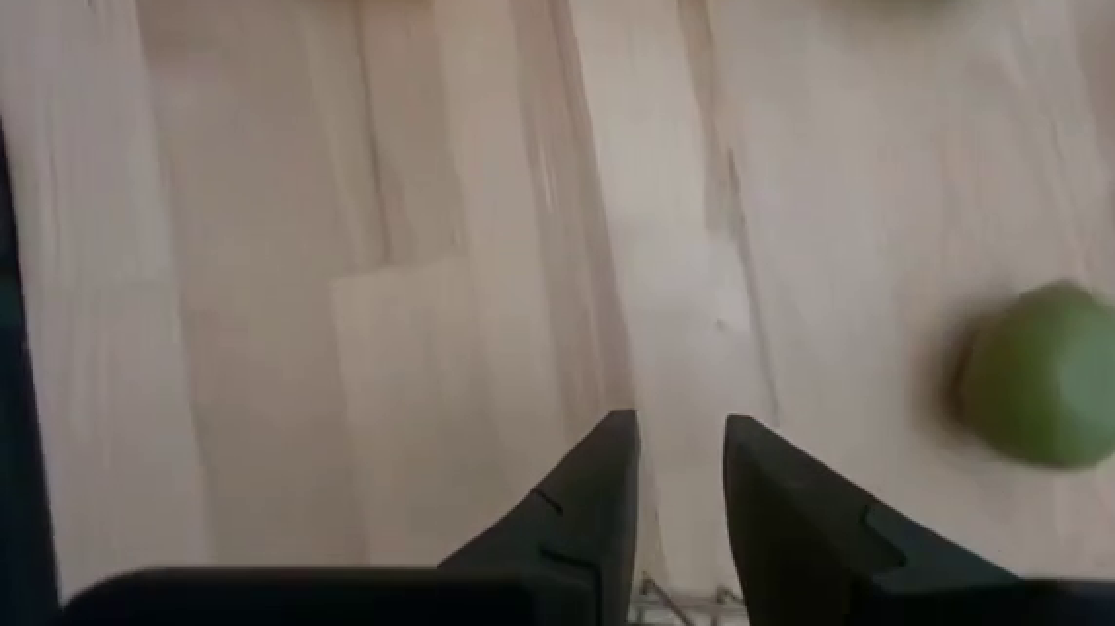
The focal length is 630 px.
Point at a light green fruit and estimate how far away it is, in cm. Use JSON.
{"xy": [1055, 375], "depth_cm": 18.4}
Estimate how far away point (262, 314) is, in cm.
20.1
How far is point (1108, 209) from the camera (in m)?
0.232
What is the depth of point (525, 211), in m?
0.211
